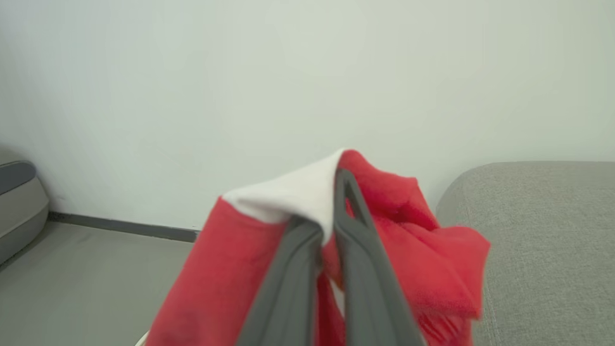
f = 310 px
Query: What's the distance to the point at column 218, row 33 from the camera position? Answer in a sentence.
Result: Relative to the camera, the point at column 218, row 33 sits at a depth of 57.9 cm.
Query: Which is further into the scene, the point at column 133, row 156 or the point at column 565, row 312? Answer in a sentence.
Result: Of the point at column 133, row 156 and the point at column 565, row 312, the one farther from the camera is the point at column 133, row 156.
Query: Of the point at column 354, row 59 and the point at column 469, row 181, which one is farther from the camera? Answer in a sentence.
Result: Comparing the point at column 469, row 181 with the point at column 354, row 59, the object at greater depth is the point at column 354, row 59.
